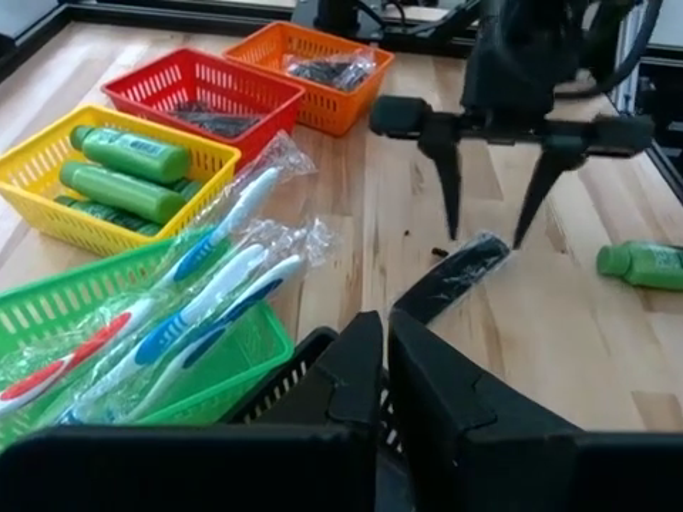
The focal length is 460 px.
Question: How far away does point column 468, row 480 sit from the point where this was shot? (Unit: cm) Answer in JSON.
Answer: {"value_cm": 5.6}

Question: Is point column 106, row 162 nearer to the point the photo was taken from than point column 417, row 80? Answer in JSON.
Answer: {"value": true}

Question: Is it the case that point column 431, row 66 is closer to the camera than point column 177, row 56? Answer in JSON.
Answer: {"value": false}

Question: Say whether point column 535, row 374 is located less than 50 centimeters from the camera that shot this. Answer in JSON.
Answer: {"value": true}

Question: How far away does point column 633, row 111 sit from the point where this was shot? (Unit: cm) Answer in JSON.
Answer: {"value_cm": 59.3}

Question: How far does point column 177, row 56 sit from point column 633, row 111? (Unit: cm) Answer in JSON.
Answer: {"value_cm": 56.3}

